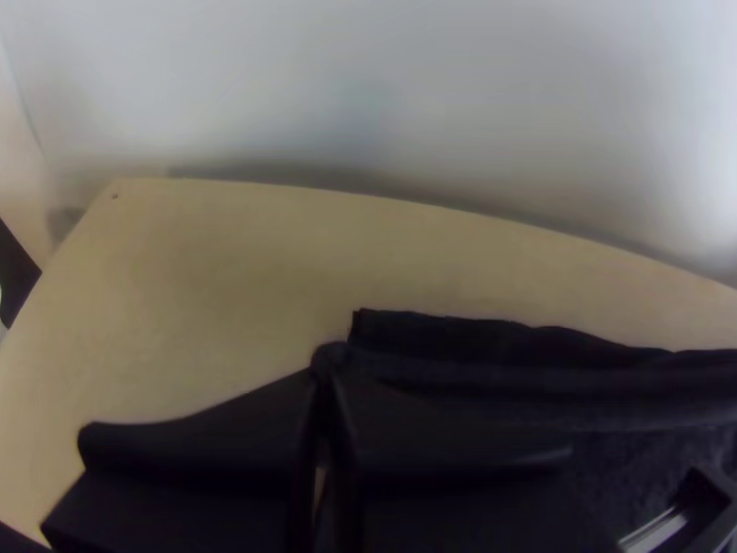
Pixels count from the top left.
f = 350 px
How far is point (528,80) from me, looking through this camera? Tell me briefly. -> 264 millimeters from the camera.
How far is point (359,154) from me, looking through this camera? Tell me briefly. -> 362 millimeters from the camera.
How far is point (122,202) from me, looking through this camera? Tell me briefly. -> 250 millimeters from the camera.
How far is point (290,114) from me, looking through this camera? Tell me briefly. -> 335 millimeters from the camera.
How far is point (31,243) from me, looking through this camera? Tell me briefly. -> 691 millimeters from the camera.
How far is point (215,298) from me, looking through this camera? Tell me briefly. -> 194 millimeters from the camera.
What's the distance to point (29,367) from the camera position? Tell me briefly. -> The depth is 148 millimeters.
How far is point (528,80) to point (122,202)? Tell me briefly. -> They're about 382 millimeters apart.
